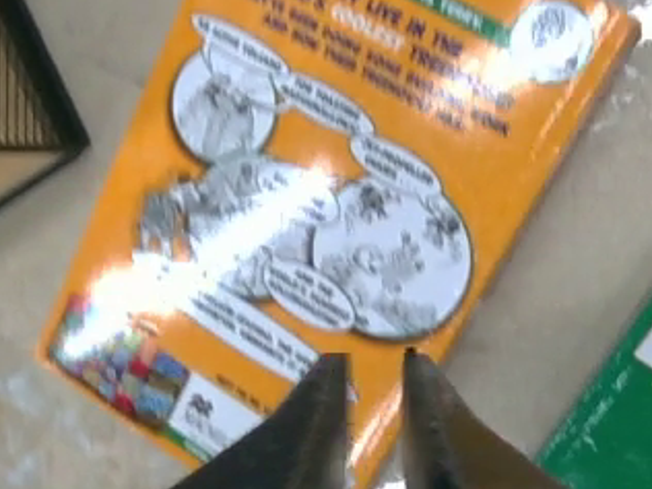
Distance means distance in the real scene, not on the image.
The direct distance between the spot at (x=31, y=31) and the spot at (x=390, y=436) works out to 7.8 in.
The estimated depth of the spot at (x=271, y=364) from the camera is 10.5 in.
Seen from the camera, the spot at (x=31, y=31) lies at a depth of 12.3 in.
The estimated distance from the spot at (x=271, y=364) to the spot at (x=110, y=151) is 4.1 in.
